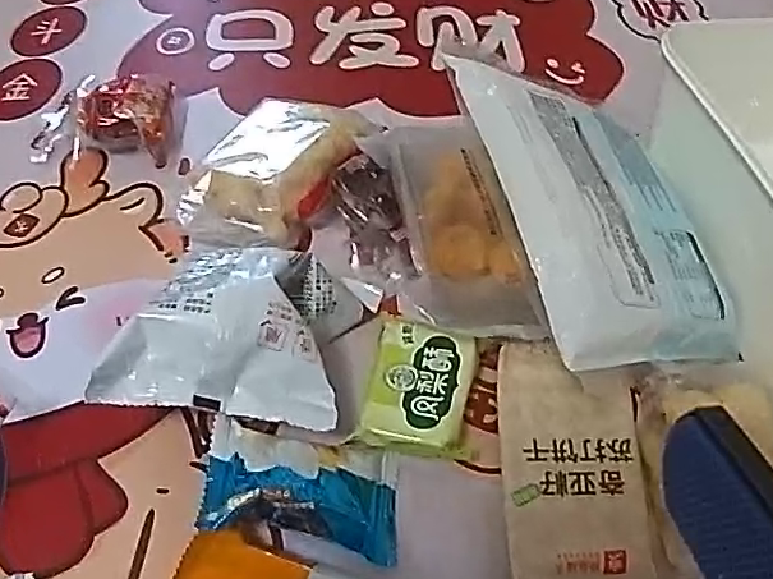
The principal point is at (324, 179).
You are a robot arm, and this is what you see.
Give the small green packet's coordinates in the camera frame, in cm, with axes x right, y down, z forward.
Answer: [3.7, 7.9, 30.3]
Report x, y, z in cm for the blue wrapper, relative to the camera, with axes x right, y down, z forward.
Answer: [-0.9, 10.5, 25.7]
Express the location of the silver pouch relative to the camera as a 3D vector in cm, with the axes being x right, y down, z forward.
Answer: [-3.7, 5.8, 28.2]
